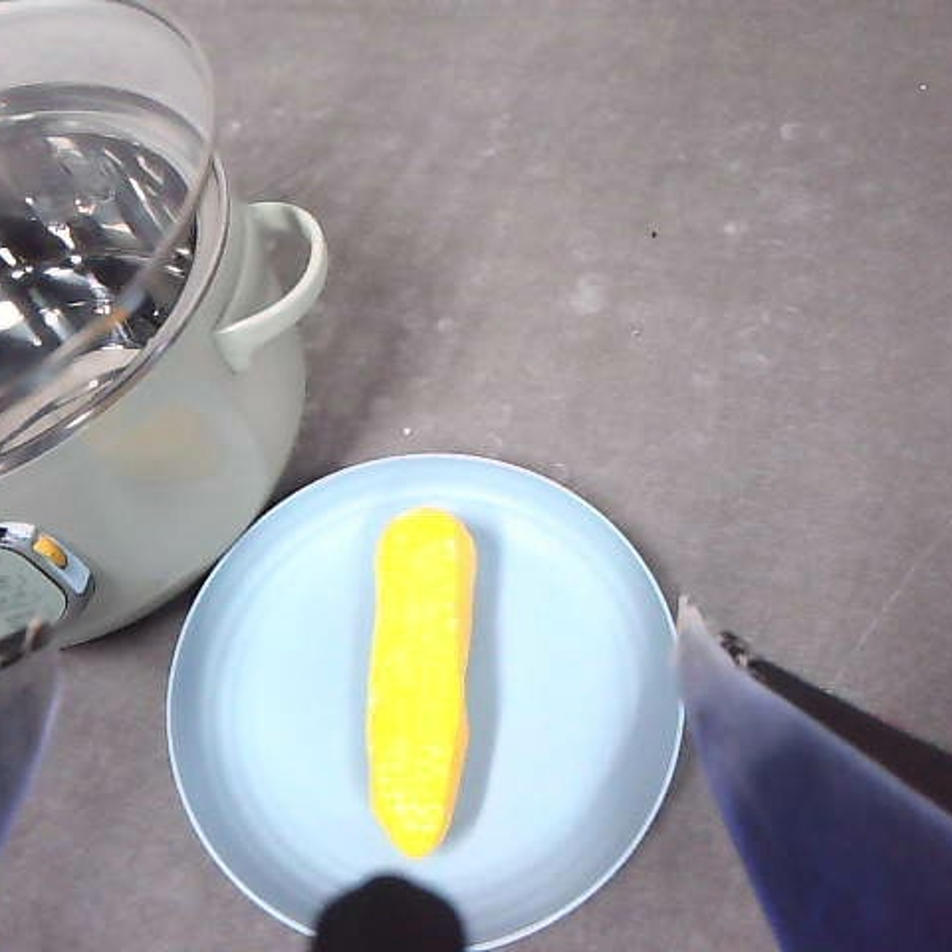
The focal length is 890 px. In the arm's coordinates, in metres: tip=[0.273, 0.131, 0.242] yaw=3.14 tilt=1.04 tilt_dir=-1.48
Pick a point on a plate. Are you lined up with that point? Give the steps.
Plate: pixel (578, 597)
Going straight down, the gripper lands at: (471, 947)
Gap right in the image ≈ 0.053 m
Gap up in the image ≈ 0.127 m
Image right, in the arm's axes = (cos(yaw), sin(yaw)) = (cos(3.14), sin(3.14)) = (-1.000, 0.002)
Image up, in the arm's axes = (-sin(yaw), cos(yaw)) = (-0.002, -1.000)
Move = gap right × image right + gap up × image up = 0.053 × (-1.000, 0.002) + 0.127 × (-0.002, -1.000) = (-0.053, -0.127) m
Goal = tip + move = (0.273, 0.131) + (-0.053, -0.127) = (0.220, 0.004) m
Distance to move = √((-0.053)² + (-0.127)²) = 0.138 m
Lined up (within 0.02 m)? 0.138 ≥ 0.02, so no
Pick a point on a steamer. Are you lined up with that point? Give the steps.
Steamer: pixel (203, 457)
Going straight down, the gripper lands at: (471, 947)
Gap right in the image ≈ -0.091 m
Gap up in the image ≈ 0.160 m
Image right, in the arm's axes = (cos(yaw), sin(yaw)) = (cos(3.14), sin(3.14)) = (-1.000, 0.002)
Image up, in the arm's axes = (-sin(yaw), cos(yaw)) = (-0.002, -1.000)
Move = gap right × image right + gap up × image up = -0.091 × (-1.000, 0.002) + 0.160 × (-0.002, -1.000) = (0.091, -0.160) m
Goal = tip + move = (0.273, 0.131) + (0.091, -0.160) = (0.364, -0.029) m
Distance to move = √(0.091² + (-0.160)²) = 0.184 m
Lined up (within 0.02 m)? 0.184 ≥ 0.02, so no
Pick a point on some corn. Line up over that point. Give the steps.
Corn: pixel (423, 677)
Going straight down, the gripper lands at: (471, 947)
Gap right in the image ≈ -0.010 m
Gap up in the image ≈ 0.083 m
Image right, in the arm's axes = (cos(yaw), sin(yaw)) = (cos(3.14), sin(3.14)) = (-1.000, 0.002)
Image up, in the arm's axes = (-sin(yaw), cos(yaw)) = (-0.002, -1.000)
Move = gap right × image right + gap up × image up = -0.010 × (-1.000, 0.002) + 0.083 × (-0.002, -1.000) = (0.010, -0.083) m
Goal = tip + move = (0.273, 0.131) + (0.010, -0.083) = (0.283, 0.048) m
Distance to move = √(0.010² + (-0.083)²) = 0.084 m
Lined up before the move (within 0.02 m)? 0.084 ≥ 0.02, so no
